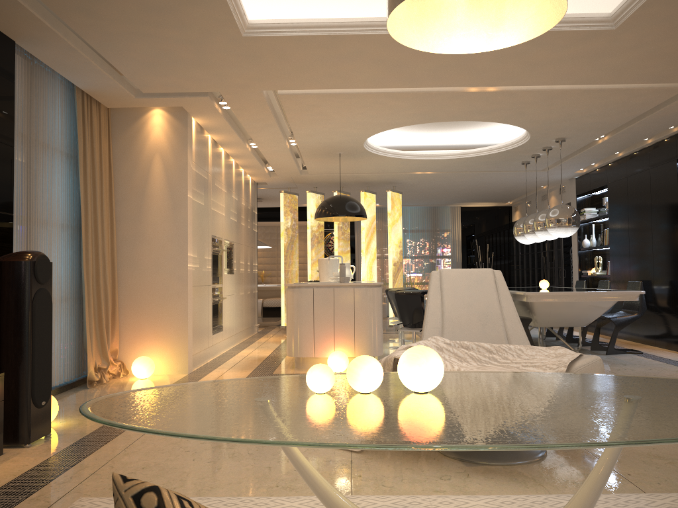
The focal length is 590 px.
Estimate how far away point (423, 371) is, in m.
1.75
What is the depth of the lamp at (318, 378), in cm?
182.8
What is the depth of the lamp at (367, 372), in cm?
182.7
